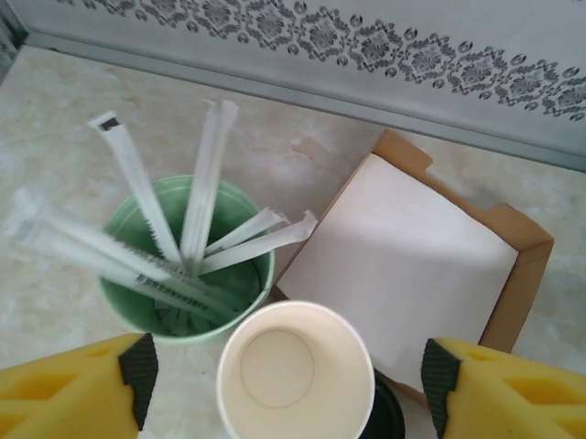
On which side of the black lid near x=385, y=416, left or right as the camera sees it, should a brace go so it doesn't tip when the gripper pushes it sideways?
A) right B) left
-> A
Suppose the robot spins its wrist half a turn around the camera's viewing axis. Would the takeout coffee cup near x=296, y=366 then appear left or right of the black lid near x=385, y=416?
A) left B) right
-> B
